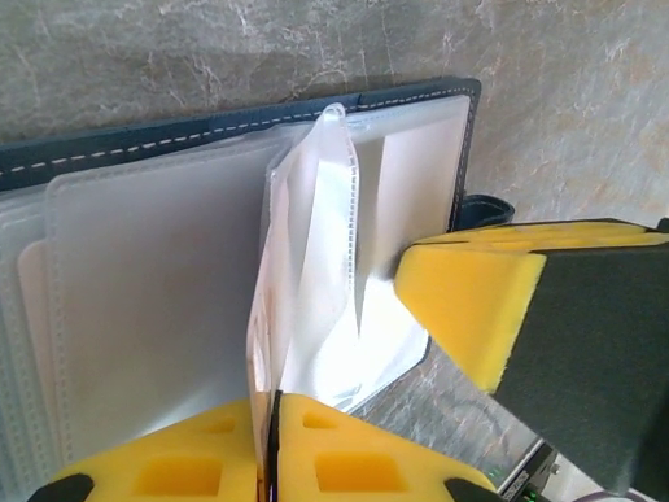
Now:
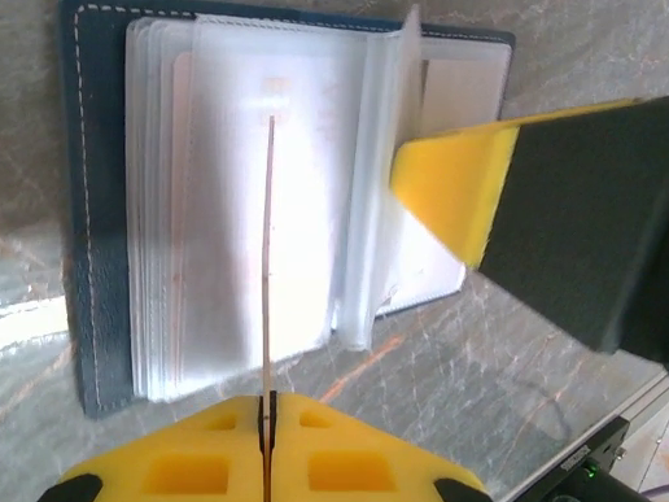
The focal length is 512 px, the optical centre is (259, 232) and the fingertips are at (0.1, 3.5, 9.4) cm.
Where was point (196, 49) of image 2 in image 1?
[52, 230]
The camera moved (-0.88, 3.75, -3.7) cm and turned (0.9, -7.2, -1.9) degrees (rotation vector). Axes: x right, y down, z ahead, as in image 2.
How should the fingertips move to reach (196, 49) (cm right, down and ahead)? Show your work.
Same point in image 1: (52, 230)
Lens distortion: small
Corrected for the turn = (52, 230) rotated by (-0.9, 7.2, 1.9) degrees = (124, 232)
Parallax in y = 232 - 49 = 183 px
Pixels from centre = 232 - 232 = 0 px
Depth = (focal length · move down - pixels from centre · move ahead) / parallax = (512 · 3.75 - 0 · (-3.7)) / 183 = (1920 - 0) / 183 = 1920 / 183 = 10.5 cm
Right of the camera = (x - centre x) · depth / focal length = (196 - 259) · 10.5 / 512 = -1.3 cm
Down from the camera = (y - centre y) · depth / focal length = (49 - 232) · 10.5 / 512 = -3.8 cm
Offset = (right, down, depth) - fingertips = (-1.3, -3.8, 10.5) - (0.1, 3.5, 9.4) = (-1.4, -7.3, 1.1) cm
Is that point where the fingertips would close? no
